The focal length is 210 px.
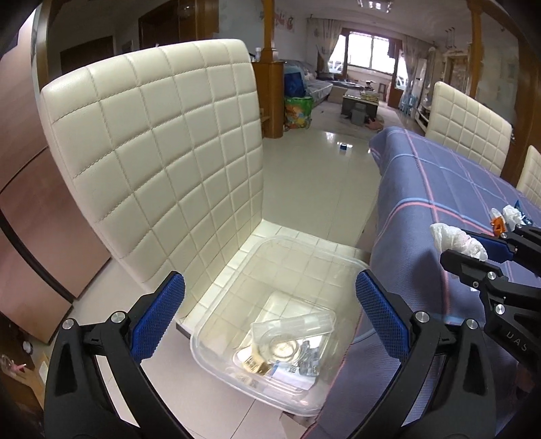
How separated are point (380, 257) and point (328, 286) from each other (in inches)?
7.62

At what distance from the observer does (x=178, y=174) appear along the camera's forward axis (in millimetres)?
290

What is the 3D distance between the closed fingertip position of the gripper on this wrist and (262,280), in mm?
362

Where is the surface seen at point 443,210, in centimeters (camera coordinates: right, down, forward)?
(24.1, -0.9, 21.5)

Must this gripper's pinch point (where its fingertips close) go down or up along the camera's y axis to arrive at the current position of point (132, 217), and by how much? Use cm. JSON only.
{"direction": "up", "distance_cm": 3.4}

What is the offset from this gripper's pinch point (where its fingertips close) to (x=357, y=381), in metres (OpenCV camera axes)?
(0.079, 0.112, 0.000)

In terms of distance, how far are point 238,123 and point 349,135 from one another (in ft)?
7.987

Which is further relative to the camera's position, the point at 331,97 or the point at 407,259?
the point at 331,97

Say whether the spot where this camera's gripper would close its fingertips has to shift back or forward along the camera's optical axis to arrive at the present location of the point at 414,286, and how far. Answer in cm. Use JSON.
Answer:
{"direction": "forward", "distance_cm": 2.0}

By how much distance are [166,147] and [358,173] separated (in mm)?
1758

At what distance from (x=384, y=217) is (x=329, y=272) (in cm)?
15.5

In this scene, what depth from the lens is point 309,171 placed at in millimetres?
1700

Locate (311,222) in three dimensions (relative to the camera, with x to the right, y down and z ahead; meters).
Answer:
(0.258, 0.031, 1.281)

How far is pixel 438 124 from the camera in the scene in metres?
0.475

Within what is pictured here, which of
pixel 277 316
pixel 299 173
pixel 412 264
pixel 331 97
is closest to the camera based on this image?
pixel 412 264

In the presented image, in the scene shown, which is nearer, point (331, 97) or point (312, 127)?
point (312, 127)

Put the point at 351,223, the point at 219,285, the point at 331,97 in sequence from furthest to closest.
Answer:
1. the point at 331,97
2. the point at 351,223
3. the point at 219,285

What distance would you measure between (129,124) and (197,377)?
88.4 centimetres

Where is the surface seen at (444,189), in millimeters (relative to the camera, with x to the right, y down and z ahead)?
(288, -45, 252)

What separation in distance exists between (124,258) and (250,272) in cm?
20.6

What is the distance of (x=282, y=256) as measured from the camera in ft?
1.341

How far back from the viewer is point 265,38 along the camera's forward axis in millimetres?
1512

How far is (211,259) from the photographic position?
44.3 centimetres

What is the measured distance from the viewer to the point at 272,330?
1.205 ft

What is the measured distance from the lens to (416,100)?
3542 mm

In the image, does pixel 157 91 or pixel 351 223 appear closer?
pixel 157 91

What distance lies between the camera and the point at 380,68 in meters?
3.850
